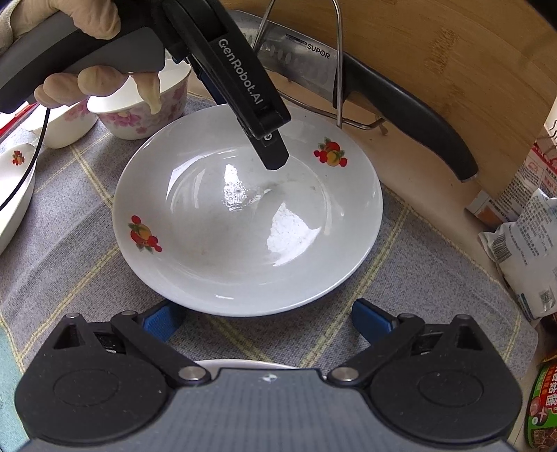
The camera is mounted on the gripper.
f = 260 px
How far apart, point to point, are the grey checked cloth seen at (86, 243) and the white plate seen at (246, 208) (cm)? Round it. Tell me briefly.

About 13 cm, straight-line.

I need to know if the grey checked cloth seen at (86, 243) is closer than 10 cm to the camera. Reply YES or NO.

NO

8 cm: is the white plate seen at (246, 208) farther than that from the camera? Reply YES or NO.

YES

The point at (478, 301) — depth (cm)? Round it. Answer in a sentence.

It's 15 cm away.

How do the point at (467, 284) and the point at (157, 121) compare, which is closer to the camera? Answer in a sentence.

The nearer one is the point at (467, 284).

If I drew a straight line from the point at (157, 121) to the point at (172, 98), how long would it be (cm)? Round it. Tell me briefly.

~3 cm

